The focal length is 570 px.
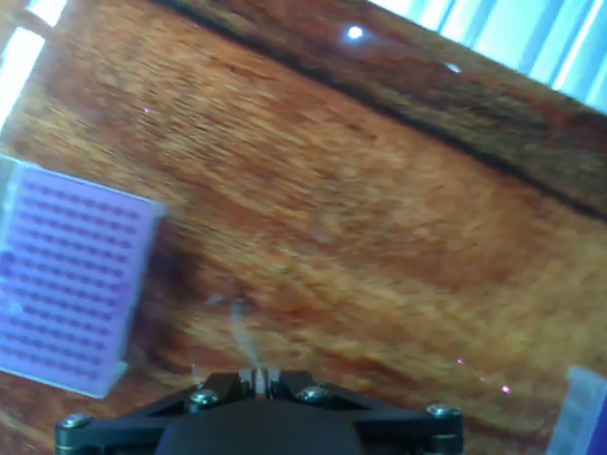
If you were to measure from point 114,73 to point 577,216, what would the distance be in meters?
0.320

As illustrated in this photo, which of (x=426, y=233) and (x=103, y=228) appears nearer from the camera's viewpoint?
(x=103, y=228)

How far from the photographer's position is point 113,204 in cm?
33.5

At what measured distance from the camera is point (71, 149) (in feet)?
1.244

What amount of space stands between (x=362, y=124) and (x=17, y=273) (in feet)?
0.774

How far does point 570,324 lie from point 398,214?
132mm

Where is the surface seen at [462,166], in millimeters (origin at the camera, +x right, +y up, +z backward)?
(104, 40, -382)

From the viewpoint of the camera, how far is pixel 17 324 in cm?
33.5

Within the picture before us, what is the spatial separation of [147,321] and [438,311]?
194mm

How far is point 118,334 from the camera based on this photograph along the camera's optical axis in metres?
0.337

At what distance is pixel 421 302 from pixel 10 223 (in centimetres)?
26.4

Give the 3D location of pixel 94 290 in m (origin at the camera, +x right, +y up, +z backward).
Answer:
(-0.125, -0.037, -0.335)

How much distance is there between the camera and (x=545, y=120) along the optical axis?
38.2 centimetres

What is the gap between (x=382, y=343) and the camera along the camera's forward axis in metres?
0.384

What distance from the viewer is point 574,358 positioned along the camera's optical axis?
0.386 m

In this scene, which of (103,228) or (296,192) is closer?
(103,228)

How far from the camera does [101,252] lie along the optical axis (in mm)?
335

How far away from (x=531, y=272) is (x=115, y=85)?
0.303 m

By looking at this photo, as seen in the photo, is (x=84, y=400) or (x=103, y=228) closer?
(x=103, y=228)

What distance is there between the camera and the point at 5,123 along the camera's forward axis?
0.378 metres

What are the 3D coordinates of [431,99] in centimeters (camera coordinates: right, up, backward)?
(8.4, 8.4, -38.1)
